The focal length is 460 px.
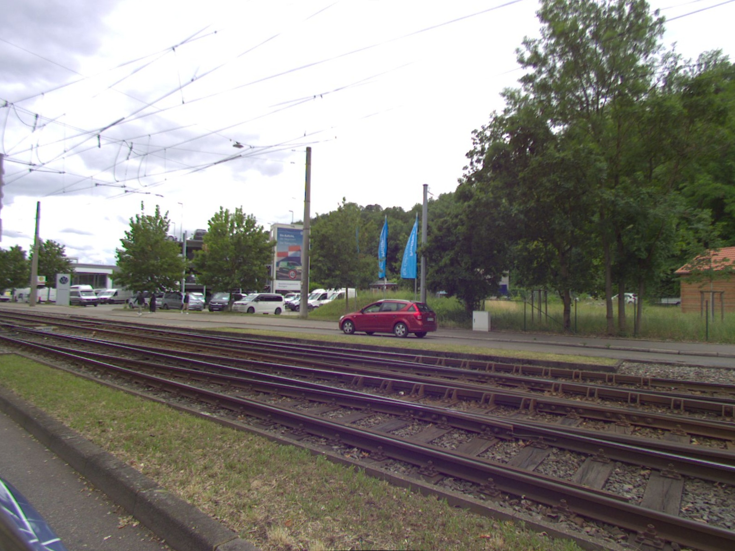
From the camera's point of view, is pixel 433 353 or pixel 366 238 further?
pixel 366 238

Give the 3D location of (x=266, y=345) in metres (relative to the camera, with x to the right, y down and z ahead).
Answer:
(-2.95, 2.00, 13.45)

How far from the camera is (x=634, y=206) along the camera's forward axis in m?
16.9

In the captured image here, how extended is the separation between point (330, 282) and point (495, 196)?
1277 centimetres

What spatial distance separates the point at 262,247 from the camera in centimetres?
3696

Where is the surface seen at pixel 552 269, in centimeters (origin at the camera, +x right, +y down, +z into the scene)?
(891, -29, 2186)

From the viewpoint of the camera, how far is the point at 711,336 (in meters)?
18.0

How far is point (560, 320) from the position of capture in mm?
23050

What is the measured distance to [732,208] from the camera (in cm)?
4549

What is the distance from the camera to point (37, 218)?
166 feet

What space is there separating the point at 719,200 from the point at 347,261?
4511 centimetres

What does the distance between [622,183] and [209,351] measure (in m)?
17.8

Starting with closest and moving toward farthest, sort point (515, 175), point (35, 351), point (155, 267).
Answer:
point (35, 351) → point (515, 175) → point (155, 267)

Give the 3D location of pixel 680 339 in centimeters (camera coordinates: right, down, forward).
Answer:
(1235, 244, 1784)

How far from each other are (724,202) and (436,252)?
4549 centimetres

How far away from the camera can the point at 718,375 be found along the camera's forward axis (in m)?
9.02

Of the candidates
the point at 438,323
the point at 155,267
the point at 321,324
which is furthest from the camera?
the point at 155,267

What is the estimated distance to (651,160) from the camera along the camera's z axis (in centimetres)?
1819

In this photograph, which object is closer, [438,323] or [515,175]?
[438,323]

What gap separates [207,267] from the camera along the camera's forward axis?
35185 mm

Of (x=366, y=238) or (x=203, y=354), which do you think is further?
(x=366, y=238)

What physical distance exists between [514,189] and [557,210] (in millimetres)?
2055

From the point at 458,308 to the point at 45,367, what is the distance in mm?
25059
